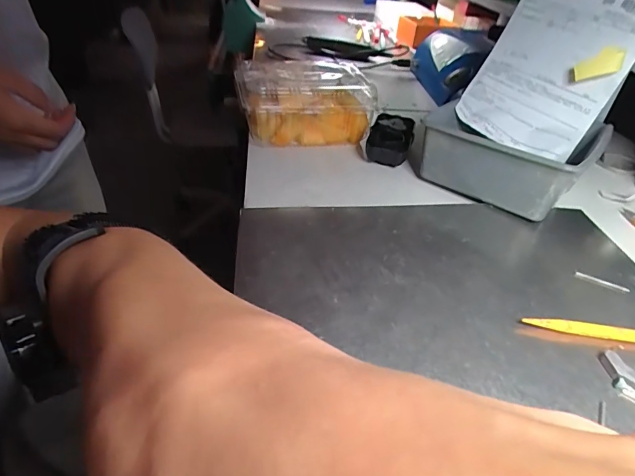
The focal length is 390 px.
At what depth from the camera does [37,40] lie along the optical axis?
464mm

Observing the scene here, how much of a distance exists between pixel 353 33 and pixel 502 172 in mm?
881

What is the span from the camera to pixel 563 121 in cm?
48.9

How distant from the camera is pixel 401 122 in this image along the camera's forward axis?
52.5cm

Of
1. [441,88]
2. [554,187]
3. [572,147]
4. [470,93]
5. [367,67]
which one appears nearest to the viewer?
[554,187]

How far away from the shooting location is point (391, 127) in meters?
0.51

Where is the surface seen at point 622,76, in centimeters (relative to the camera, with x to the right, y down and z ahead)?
(34.6, -18.4, 44.8)

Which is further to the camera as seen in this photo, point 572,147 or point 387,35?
point 387,35

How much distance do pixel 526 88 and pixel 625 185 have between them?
0.17 meters

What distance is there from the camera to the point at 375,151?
472 mm

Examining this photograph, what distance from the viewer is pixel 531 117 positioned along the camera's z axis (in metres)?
0.51

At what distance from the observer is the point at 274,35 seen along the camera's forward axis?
98.9 cm

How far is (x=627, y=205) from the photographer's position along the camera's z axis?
1.490ft

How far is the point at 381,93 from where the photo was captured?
0.81m

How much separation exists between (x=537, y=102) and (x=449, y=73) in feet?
0.72

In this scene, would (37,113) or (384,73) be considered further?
(384,73)

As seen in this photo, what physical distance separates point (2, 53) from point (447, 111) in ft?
1.56

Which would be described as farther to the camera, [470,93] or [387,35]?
[387,35]

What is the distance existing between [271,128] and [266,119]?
0.049 ft

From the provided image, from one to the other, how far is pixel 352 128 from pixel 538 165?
22.3 cm

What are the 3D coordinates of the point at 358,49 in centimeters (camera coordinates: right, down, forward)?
(9.0, -41.4, 86.3)

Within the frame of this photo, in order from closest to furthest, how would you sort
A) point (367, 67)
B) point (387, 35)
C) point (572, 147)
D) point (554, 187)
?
1. point (554, 187)
2. point (572, 147)
3. point (367, 67)
4. point (387, 35)

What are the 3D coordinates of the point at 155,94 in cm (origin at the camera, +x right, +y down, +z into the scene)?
(-56.2, -49.9, 137.1)
